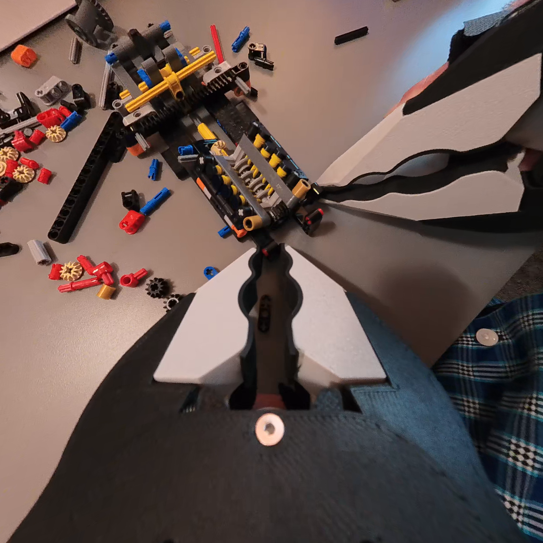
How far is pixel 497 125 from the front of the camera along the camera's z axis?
0.297ft

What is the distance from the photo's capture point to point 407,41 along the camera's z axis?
0.20 m

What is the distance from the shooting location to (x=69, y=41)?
0.626 feet

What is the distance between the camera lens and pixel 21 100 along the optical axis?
6.63 inches

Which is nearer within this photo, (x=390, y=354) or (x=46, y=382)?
(x=390, y=354)

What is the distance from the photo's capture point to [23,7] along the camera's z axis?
7.62 inches

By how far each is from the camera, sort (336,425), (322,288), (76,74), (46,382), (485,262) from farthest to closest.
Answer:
1. (76,74)
2. (485,262)
3. (46,382)
4. (322,288)
5. (336,425)

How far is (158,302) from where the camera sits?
0.480 ft

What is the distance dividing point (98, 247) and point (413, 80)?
27.7 centimetres

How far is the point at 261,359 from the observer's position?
140 mm

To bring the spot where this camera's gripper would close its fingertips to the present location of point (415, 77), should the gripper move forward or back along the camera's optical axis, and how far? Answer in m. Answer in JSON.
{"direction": "forward", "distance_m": 0.038}

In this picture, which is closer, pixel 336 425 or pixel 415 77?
pixel 336 425

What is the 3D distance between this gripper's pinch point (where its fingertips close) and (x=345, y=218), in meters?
0.06

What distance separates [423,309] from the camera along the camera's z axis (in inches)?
5.85

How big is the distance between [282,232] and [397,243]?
0.08 metres

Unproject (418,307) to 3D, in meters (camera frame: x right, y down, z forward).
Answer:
(0.096, 0.024, 0.149)

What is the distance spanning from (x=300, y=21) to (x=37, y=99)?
0.743 feet

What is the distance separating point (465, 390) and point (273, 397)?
10.9cm

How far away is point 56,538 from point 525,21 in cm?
17.1

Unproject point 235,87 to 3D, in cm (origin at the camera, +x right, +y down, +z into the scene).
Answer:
(-2.6, -13.5, 16.7)

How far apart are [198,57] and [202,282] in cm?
15.7

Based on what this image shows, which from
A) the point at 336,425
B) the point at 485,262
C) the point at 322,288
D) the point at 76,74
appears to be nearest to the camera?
the point at 336,425

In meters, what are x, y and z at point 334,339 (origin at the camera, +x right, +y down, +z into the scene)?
(0.021, 0.022, 0.074)

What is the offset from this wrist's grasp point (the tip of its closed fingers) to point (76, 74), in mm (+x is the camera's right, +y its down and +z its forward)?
(-158, -143, 32)

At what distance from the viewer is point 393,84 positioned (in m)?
0.19

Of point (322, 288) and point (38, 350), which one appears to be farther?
point (38, 350)

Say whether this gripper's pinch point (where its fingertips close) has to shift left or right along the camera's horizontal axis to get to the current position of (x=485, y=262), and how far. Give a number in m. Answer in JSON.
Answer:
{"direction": "right", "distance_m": 0.146}
